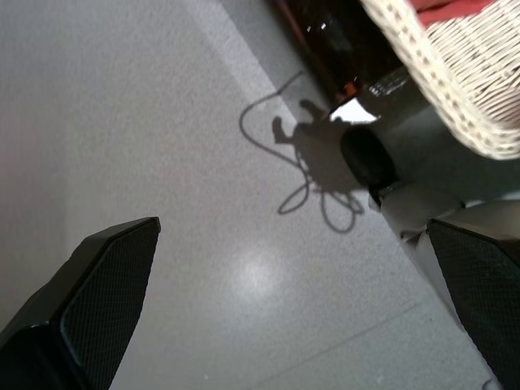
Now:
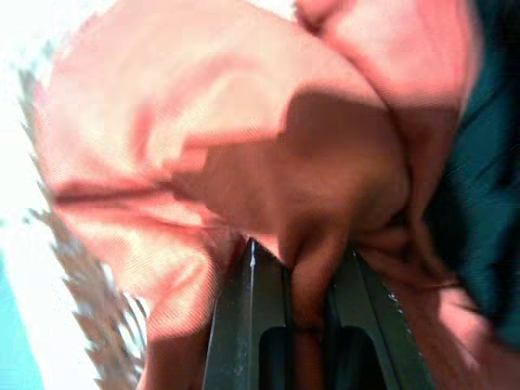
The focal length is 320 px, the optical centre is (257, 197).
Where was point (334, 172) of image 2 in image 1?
out of view
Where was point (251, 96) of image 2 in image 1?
out of view
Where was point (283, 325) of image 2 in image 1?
out of view
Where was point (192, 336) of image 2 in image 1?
out of view
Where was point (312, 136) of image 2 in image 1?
out of view
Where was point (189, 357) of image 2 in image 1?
out of view
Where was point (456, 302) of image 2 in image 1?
out of view
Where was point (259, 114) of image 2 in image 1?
out of view
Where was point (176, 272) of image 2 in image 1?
out of view
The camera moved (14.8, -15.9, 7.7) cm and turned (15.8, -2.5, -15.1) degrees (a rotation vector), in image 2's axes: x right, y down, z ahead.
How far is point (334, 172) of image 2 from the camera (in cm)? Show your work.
In image 1: out of view, so can't triangulate
Depth by eye ~ 9.3 cm
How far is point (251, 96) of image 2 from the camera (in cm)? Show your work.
In image 1: out of view, so can't triangulate
Depth by eye ~ 10.1 cm
